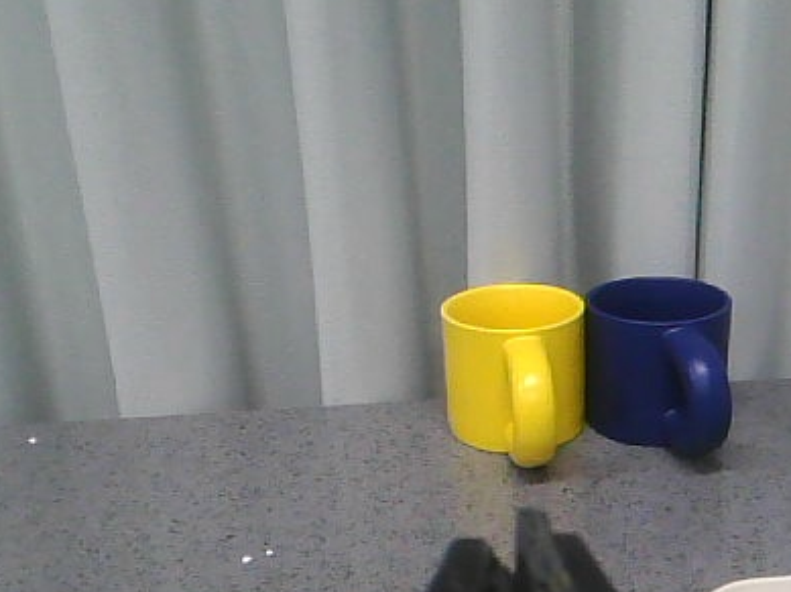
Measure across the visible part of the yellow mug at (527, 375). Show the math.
True size ≈ 8.3 cm
Opposite edges: (446, 375), (582, 375)
Apparent size = 582 − 446 = 136 px
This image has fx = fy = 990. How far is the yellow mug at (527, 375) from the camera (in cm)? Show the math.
Depth = focal length × true size ÷ apparent size = 990 × 8.3 ÷ 136 = 60.4 cm
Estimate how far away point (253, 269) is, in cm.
67.0
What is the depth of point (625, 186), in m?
0.638
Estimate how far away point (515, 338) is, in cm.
57.0
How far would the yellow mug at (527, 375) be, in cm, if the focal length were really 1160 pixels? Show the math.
Depth = focal length × true size ÷ apparent size = 1160 × 8.3 ÷ 136 = 70.8 cm
